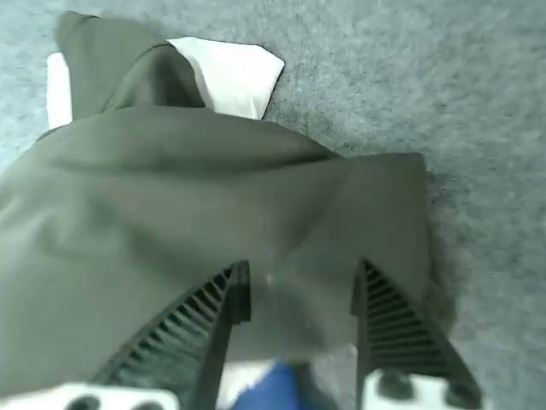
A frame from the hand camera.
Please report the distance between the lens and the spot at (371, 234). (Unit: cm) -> Around 15.8 centimeters.
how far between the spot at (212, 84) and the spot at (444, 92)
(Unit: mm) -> They're about 129 millimeters apart.
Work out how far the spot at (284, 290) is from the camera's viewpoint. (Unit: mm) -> 146 millimeters or so.
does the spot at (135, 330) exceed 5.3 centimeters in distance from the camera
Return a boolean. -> True
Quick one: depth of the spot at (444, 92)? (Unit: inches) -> Roughly 8.1 inches.
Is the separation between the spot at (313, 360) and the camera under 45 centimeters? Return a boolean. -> True
